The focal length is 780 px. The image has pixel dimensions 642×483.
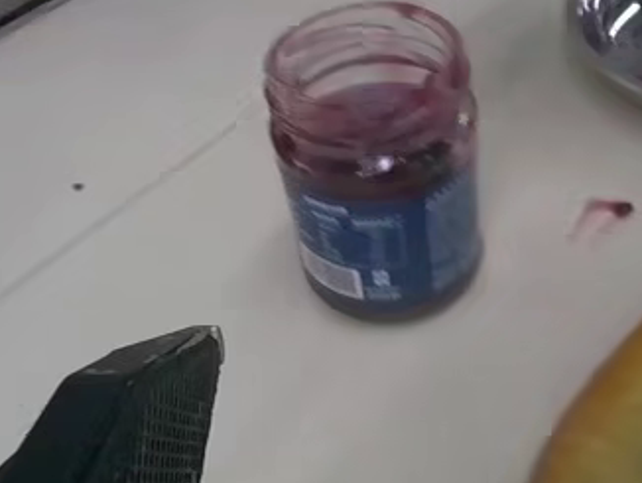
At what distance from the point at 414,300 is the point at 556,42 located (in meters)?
0.170

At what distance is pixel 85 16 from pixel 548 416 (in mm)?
329

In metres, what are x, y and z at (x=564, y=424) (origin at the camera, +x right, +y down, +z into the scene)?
(0.059, 0.045, 0.182)

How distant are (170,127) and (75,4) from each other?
0.140 meters

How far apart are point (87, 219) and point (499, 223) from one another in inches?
5.99

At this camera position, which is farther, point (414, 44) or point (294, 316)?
point (294, 316)

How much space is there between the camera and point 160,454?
0.266 feet

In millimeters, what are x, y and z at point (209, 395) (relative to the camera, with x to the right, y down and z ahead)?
(-14, 20, 100)

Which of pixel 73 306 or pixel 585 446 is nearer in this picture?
pixel 585 446

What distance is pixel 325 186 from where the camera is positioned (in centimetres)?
20.6

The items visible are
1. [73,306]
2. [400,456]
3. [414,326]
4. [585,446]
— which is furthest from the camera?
[73,306]

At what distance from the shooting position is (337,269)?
0.228m

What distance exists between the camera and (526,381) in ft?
0.708

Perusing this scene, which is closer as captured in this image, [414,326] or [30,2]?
[414,326]

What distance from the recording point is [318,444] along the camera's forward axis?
213 millimetres

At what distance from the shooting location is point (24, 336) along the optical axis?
0.266 metres

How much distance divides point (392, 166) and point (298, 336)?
7.0 cm

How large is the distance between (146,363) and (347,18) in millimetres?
160

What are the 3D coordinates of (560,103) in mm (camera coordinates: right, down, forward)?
(96, -55, 309)

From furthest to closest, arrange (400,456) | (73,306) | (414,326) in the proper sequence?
(73,306)
(414,326)
(400,456)

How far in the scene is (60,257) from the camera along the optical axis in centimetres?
29.1

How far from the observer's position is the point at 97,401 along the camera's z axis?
0.073m

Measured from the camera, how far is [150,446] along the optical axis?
0.256 feet
